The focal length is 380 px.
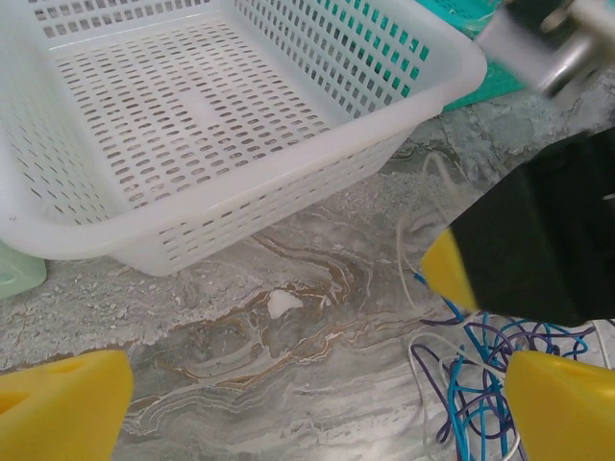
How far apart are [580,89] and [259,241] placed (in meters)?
0.193

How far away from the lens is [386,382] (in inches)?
8.50

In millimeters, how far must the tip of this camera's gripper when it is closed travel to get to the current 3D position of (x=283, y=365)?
132

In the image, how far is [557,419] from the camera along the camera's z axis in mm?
75

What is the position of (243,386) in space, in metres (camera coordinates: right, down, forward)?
(-0.038, 0.086, 0.208)

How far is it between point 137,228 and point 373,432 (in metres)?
0.159

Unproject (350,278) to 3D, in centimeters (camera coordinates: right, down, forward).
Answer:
(2.5, 3.1, 25.2)

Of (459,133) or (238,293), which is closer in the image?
(238,293)

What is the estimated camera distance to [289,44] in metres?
0.351

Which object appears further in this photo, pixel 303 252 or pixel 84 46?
pixel 84 46

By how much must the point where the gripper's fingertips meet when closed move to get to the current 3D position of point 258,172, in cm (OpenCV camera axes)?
(-2.3, -5.9, 6.3)

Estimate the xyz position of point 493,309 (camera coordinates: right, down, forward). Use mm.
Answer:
(69, 30, 143)

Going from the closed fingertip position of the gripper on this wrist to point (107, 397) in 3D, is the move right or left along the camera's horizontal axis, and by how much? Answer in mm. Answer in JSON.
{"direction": "left", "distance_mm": 48}

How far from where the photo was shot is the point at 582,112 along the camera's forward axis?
378mm

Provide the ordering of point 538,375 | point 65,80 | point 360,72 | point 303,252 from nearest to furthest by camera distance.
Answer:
1. point 538,375
2. point 303,252
3. point 360,72
4. point 65,80

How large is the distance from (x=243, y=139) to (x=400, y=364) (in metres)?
0.205

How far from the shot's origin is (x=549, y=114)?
0.371 m

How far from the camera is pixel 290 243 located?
0.263m

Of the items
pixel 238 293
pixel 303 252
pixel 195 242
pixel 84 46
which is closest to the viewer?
pixel 195 242

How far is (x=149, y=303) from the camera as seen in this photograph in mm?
230

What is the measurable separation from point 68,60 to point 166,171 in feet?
0.567

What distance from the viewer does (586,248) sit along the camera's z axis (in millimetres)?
122

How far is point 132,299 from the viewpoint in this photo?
0.757ft

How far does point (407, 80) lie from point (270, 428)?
0.237 metres

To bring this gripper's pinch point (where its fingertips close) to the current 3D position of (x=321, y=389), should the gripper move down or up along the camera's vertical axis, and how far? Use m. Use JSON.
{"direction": "down", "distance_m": 0.054}

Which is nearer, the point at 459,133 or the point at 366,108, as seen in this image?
the point at 366,108

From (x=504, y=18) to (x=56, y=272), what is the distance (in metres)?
0.273
